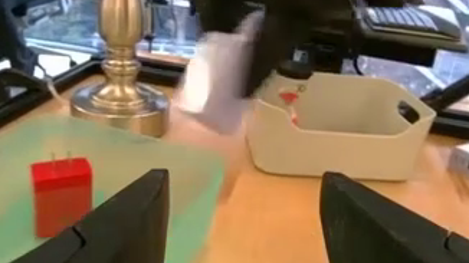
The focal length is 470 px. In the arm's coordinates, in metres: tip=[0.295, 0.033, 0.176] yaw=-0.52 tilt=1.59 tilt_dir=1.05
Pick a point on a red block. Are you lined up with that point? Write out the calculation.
Red block: pixel (62, 177)
Spot straight below the gripper: below the picture
Gap right in the picture: about -0.104 m
Gap up in the picture: about 0.233 m
Picture right, in the arm's axes = (cos(yaw), sin(yaw)) = (cos(-0.52), sin(-0.52)) = (0.868, -0.497)
Picture up, in the arm's axes = (-sin(yaw), cos(yaw)) = (0.497, 0.868)
Move = gap right * picture right + gap up * picture up = -0.104 * (0.868, -0.497) + 0.233 * (0.497, 0.868) = (0.026, 0.254) m
New position = tip + move = (0.295, 0.033) + (0.026, 0.254) = (0.321, 0.287) m
Length of the move = sqrt(0.026^2 + 0.254^2) = 0.255 m
Lined up (within 0.02 m)? 0.255 >= 0.02, so no
